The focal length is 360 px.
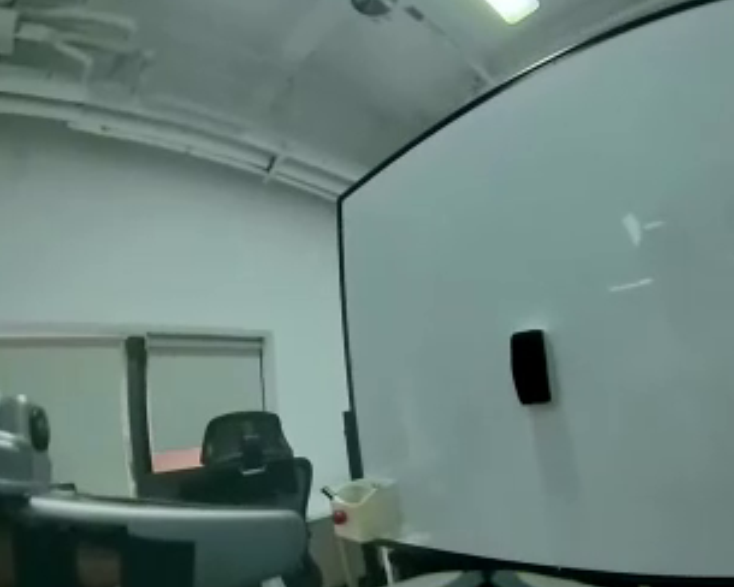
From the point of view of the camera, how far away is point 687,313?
1.114 ft

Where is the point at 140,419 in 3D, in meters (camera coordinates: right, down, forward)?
(-1.357, 0.648, 2.013)

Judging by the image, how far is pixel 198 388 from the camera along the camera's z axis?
2.24 m

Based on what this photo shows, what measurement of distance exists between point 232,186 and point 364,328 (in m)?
2.29

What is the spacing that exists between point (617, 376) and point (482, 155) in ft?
1.56

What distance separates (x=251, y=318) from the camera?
2538mm

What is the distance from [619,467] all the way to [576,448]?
69 millimetres

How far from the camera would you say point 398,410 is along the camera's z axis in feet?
2.37

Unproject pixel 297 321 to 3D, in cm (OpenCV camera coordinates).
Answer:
(-49.8, 18.7, 269.3)

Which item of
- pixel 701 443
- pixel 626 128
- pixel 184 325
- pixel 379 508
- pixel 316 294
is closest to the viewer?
pixel 701 443

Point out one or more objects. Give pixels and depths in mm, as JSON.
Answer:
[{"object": "eraser", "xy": [533, 369], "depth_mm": 470}]

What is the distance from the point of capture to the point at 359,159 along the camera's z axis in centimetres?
330.4

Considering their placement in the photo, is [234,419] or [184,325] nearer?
[234,419]

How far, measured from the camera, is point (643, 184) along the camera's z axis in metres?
0.42

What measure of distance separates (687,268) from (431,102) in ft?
10.10

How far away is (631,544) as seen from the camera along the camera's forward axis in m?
0.31

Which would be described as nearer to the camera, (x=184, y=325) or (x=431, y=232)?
(x=431, y=232)

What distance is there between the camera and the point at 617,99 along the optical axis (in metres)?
0.48
